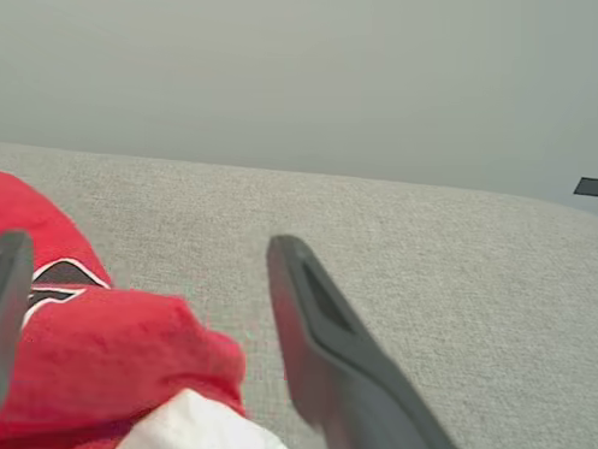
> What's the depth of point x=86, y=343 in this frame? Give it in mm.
The distance from the camera to point x=86, y=343 is 181 mm.
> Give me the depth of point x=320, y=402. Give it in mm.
Point x=320, y=402 sits 87 mm from the camera.
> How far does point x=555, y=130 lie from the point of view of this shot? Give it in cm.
Looking through the camera, point x=555, y=130 is about 65.8 cm away.
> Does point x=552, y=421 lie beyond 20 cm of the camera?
yes
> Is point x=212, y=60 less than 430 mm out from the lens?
no
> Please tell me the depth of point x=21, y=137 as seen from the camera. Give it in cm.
Point x=21, y=137 has a depth from the camera of 60.9 cm.
